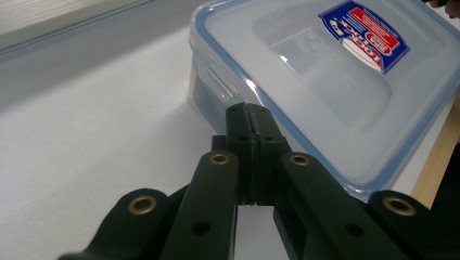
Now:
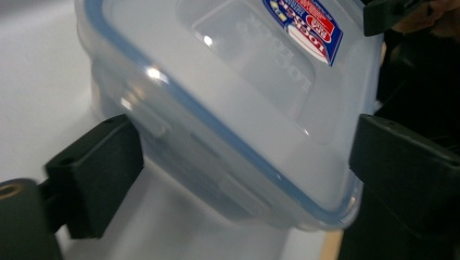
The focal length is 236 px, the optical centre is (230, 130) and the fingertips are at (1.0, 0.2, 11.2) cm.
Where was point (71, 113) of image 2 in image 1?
[174, 100]
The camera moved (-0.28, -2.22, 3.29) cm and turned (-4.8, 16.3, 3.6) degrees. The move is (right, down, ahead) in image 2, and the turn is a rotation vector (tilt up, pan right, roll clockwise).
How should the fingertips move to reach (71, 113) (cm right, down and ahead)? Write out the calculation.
Match in image 1: (174, 100)
Lens distortion: small
Corrected for the turn = (174, 100) rotated by (4.8, -16.3, -3.6) degrees = (91, 81)
Parallax in y = 81 - 113 = -32 px
Pixels from centre = 81 - 130 = -49 px
Depth = (focal length × move down - pixels from centre × move ahead) / parallax = (236 × (-2.22) - (-49) × 3.29) / (-32) = (-523.92 - (-161.21)) / (-32) = -362.71 / (-32) = 11.3 cm
Right of the camera = (x - centre x) × depth / focal length = (71 - 230) × 11.3 / 236 = -7.6 cm
Down from the camera = (y - centre y) × depth / focal length = (113 - 130) × 11.3 / 236 = -0.8 cm
Offset = (right, down, depth) - fingertips = (-7.6, -0.8, 11.3) - (1.0, 0.2, 11.2) = (-8.6, -1.0, 0.1) cm
Would the fingertips close on that exact spot? no
